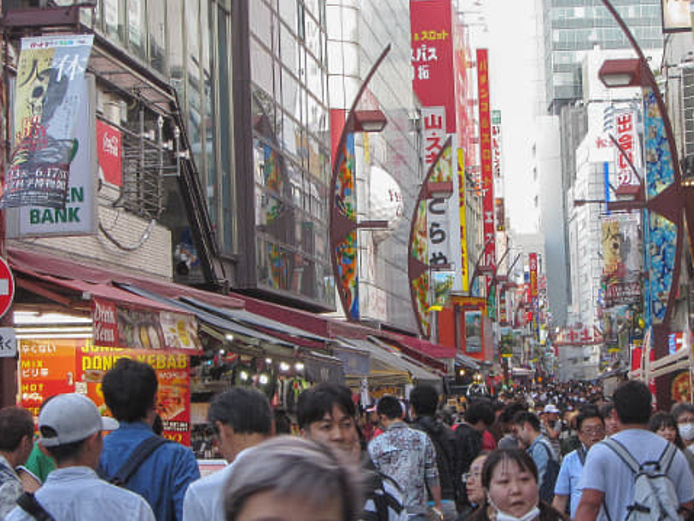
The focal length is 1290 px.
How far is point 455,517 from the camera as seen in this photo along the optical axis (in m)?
10.4

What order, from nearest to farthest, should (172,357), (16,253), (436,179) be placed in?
(16,253) < (172,357) < (436,179)

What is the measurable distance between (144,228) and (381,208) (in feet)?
75.9

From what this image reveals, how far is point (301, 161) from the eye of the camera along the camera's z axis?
100 ft

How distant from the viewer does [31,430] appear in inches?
281

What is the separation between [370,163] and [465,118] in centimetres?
3406

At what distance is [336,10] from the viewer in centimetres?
4149

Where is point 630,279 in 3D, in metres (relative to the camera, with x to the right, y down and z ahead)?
(13.08, 0.87, 59.21)

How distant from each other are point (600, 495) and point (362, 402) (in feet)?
52.6

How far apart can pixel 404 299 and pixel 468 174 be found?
91.4ft

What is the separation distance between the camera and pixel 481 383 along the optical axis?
63.1 m

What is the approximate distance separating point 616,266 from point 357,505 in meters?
61.4

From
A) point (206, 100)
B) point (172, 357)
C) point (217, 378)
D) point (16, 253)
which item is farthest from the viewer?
point (206, 100)

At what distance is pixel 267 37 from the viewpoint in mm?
27709

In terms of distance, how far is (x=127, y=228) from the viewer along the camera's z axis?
18.4 meters

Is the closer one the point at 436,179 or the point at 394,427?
the point at 394,427

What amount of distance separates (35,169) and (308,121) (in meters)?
20.6

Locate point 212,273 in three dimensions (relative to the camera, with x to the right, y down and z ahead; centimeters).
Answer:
(-234, 23, 2258)

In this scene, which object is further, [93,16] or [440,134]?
[440,134]

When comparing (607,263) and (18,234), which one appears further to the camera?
(607,263)

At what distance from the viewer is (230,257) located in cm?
2418

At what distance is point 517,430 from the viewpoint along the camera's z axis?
1381 cm

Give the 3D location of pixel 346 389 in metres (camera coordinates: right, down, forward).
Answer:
(0.00, 0.56, 5.57)
